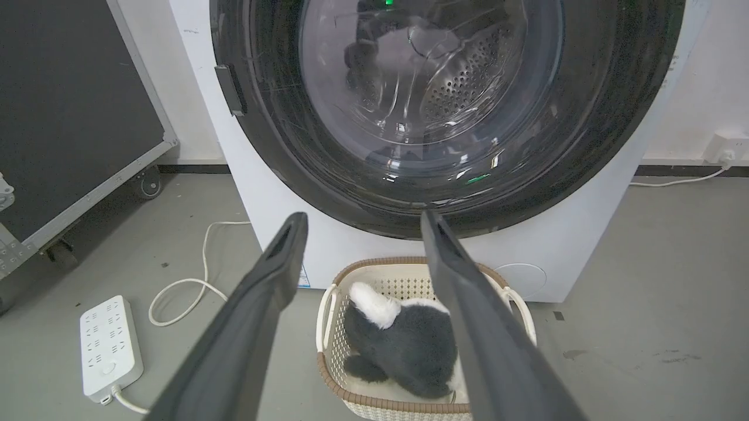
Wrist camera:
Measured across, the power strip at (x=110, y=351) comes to 0.11 meters.
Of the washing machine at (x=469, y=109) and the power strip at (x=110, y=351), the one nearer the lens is the washing machine.
